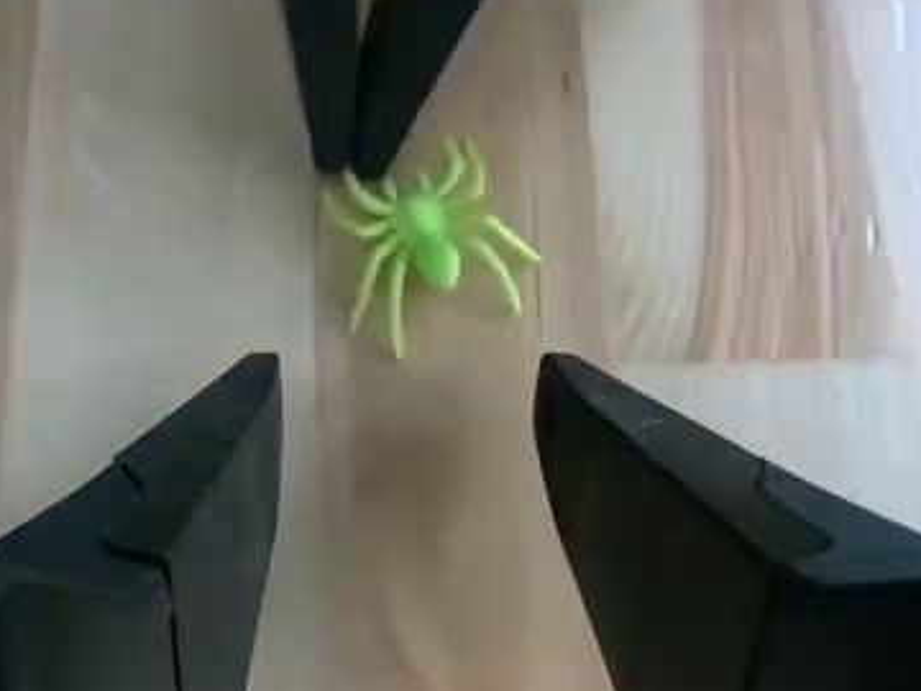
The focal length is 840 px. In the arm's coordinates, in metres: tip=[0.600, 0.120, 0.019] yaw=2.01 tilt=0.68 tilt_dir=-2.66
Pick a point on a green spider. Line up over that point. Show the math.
Green spider: at (425, 223)
Spot straight below the gripper: (427, 422)
Error right in the image ≈ 0.001 m
Error up in the image ≈ 0.030 m
Image right, in the arm's axes = (cos(yaw), sin(yaw)) = (cos(2.01), sin(2.01)) = (-0.425, 0.905)
Image up, in the arm's axes = (-sin(yaw), cos(yaw)) = (-0.905, -0.425)
Move = error right × image right + error up × image up = 0.001 × (-0.425, 0.905) + 0.030 × (-0.905, -0.425) = (-0.028, -0.012) m
Goal = tip + move = (0.600, 0.120) + (-0.028, -0.012) = (0.572, 0.108) m
Length of the move = √((-0.028)² + (-0.012)²) = 0.030 m
Already lined up (within 0.02 m)? 0.030 ≥ 0.02, so no
